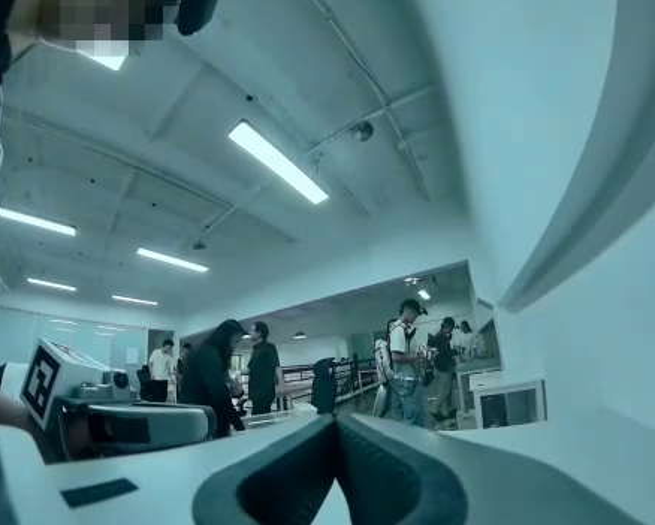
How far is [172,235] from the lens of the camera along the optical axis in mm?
4207

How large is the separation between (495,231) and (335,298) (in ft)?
8.926

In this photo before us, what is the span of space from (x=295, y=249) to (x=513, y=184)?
3.863m

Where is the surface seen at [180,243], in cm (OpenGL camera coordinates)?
(-321.6, 51.7, -450.3)

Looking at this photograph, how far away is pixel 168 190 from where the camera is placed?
3.115 metres

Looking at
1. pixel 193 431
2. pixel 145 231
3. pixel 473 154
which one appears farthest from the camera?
pixel 145 231

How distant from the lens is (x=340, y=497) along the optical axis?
394 mm

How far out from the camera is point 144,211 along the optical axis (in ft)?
11.205

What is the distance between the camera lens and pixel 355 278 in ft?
11.645

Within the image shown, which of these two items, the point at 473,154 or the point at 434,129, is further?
the point at 434,129

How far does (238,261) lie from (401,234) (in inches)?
154.07

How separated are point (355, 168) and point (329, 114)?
797mm

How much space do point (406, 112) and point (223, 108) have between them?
5.803ft

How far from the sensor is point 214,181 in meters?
2.960

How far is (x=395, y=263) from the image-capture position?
323.4cm

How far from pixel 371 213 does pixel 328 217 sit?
0.747 m

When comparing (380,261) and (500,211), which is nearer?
(500,211)

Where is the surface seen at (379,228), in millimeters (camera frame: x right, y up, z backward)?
(818, 560, -3571)

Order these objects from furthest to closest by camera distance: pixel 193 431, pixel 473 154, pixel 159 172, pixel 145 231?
pixel 145 231
pixel 159 172
pixel 473 154
pixel 193 431

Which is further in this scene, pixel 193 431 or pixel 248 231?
pixel 248 231

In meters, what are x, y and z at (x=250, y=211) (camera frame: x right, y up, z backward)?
(-1.250, 0.851, -3.617)

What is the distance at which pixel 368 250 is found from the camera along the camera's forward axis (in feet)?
11.705

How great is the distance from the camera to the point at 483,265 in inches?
96.35
